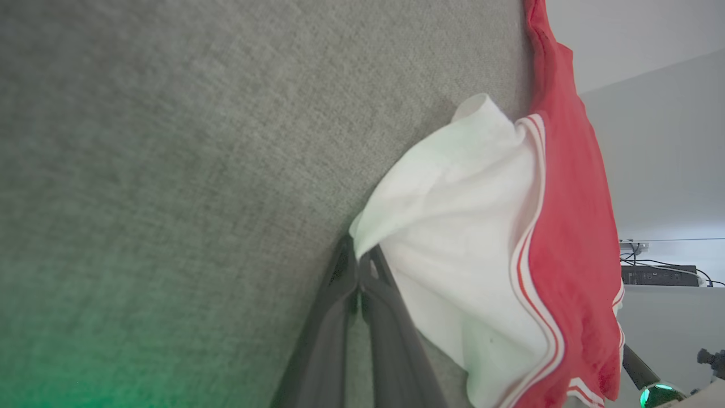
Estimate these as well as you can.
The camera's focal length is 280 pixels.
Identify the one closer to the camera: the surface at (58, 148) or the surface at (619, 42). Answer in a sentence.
The nearer to the camera, of the surface at (58, 148) and the surface at (619, 42), is the surface at (58, 148).
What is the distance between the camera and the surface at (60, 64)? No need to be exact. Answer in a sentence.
Judging by eye, the surface at (60, 64) is 0.05 meters from the camera.
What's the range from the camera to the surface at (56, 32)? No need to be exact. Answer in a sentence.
Along the camera's viewing axis, the surface at (56, 32) is 0.05 meters out.
